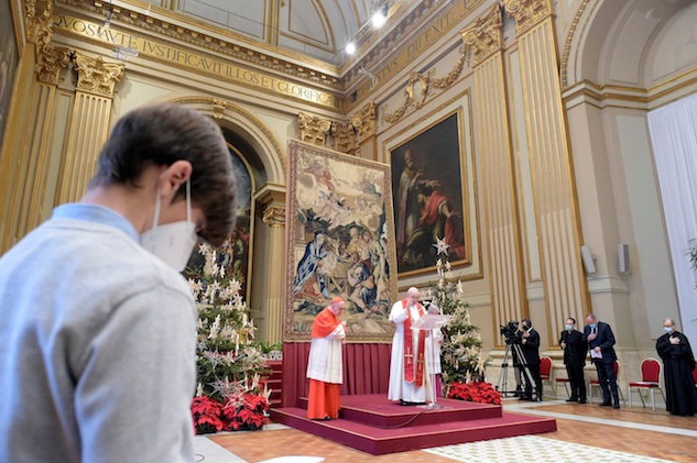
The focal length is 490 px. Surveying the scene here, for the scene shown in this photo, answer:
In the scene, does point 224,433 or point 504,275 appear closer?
point 224,433

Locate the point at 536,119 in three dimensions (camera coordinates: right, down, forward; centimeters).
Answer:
(378, -225, 984)

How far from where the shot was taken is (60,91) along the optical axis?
1179cm

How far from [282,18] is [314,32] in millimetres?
1185

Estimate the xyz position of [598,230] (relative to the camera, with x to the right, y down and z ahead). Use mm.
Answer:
(4391, -20, 8632)

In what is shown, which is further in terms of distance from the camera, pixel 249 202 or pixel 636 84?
pixel 249 202

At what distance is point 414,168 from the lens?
509 inches

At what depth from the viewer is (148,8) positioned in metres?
12.9

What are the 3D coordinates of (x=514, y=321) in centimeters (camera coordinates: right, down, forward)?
(313, 170, 926)

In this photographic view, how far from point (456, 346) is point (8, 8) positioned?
8.73m

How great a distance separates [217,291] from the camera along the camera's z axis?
7051 millimetres

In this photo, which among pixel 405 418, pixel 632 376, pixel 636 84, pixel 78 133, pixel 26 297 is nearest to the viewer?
pixel 26 297

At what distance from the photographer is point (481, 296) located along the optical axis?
1057 centimetres

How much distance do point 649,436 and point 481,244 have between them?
19.0 feet

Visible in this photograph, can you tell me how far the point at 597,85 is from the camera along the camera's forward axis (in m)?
9.53

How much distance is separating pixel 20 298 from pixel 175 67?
47.2 feet

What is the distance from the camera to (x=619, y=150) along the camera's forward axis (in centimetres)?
931

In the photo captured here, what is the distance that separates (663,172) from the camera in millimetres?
9259

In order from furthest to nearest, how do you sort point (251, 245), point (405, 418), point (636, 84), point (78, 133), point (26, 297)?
1. point (251, 245)
2. point (78, 133)
3. point (636, 84)
4. point (405, 418)
5. point (26, 297)

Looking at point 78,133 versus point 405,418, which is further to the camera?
point 78,133

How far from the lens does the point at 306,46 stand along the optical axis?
53.4 feet

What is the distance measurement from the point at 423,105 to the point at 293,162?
5.62 m

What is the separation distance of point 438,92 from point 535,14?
3.10 metres
